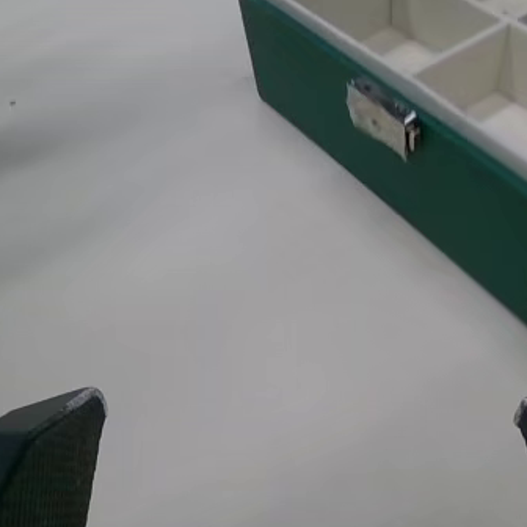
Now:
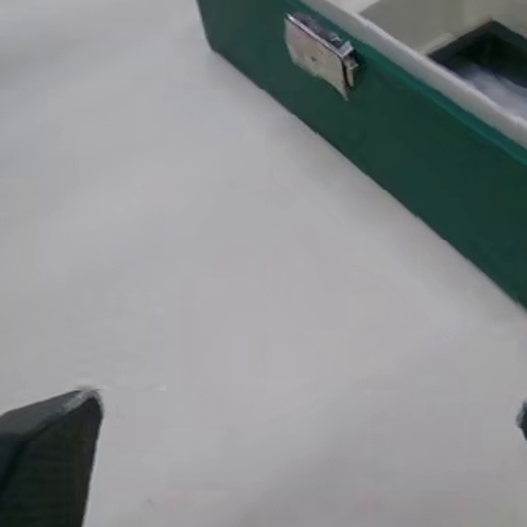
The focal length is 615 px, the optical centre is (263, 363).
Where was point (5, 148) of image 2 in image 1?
[60, 190]
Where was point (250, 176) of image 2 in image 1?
[302, 228]
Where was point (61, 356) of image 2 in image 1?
[118, 401]
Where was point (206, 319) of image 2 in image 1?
[261, 370]
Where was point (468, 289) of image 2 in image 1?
[520, 351]
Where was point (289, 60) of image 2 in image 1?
[349, 121]
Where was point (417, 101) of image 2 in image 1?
[480, 170]
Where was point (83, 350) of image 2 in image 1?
[140, 396]
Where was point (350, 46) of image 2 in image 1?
[413, 113]
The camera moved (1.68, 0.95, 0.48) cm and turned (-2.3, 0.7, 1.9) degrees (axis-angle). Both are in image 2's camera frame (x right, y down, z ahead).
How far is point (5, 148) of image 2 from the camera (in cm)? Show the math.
Same point in image 1: (60, 190)
Lens distortion: small
Without the rotation = (60, 190) rotated by (2.3, -0.7, -1.9) degrees = (43, 169)
Shift in x = 43 − 5 = 38 px
Pixels from centre = 43 − 263 = -220 px
Depth = (focal length × move right − pixels from centre × move ahead) / shift = (615 × 1.68 − (-220) × 0.48) / 38 = (1033.2 − (-105.6)) / 38 = 1138.8 / 38 = 30.0 cm
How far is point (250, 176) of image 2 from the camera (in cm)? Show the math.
Same point in image 1: (302, 228)
Lens distortion: small
Without the rotation = (302, 228) rotated by (2.3, -0.7, -1.9) degrees = (290, 201)
Shift in x = 290 − 250 = 40 px
Pixels from centre = 290 − 263 = 27 px
Depth = (focal length × move right − pixels from centre × move ahead) / shift = (615 × 1.68 − 27 × 0.48) / 40 = (1033.2 − 12.96) / 40 = 1020.24 / 40 = 25.5 cm
